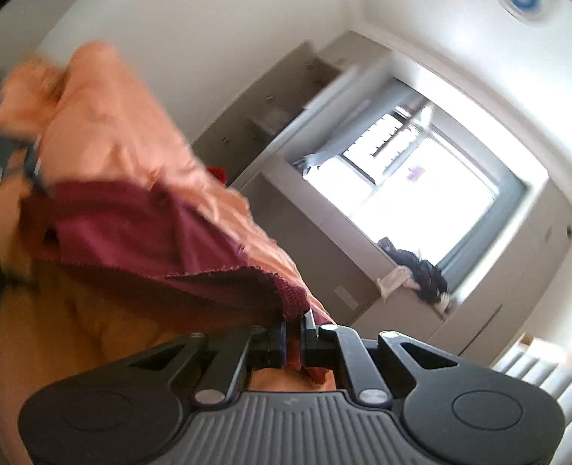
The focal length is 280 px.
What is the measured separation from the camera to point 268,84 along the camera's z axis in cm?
225.9

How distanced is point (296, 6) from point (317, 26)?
0.348 m

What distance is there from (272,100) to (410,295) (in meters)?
2.050

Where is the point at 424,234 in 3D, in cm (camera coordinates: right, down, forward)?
(136.2, 0.8, 252.8)

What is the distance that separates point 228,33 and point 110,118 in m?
1.692

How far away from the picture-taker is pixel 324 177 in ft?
9.095

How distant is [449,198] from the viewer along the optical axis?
8.388ft

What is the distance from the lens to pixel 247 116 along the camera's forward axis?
2.390 meters

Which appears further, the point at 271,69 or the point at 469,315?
the point at 271,69

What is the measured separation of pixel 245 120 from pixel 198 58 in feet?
2.714

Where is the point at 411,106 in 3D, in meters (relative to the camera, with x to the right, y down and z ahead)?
(1.288, -1.331, 2.507)

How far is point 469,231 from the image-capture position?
211.5 cm

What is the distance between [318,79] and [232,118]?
1026 millimetres

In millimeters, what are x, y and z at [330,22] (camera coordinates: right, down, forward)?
(401, -1993, 2084)

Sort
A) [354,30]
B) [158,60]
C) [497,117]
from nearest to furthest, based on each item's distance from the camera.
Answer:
[158,60]
[497,117]
[354,30]

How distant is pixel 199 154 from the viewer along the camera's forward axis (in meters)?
2.337

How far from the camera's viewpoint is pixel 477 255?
2.027 m

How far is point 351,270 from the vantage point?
237.6cm

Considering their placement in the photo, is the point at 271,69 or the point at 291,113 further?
the point at 291,113

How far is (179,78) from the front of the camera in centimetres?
168.0

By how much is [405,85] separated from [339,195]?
1.403 m

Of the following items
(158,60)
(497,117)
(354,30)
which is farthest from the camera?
(354,30)
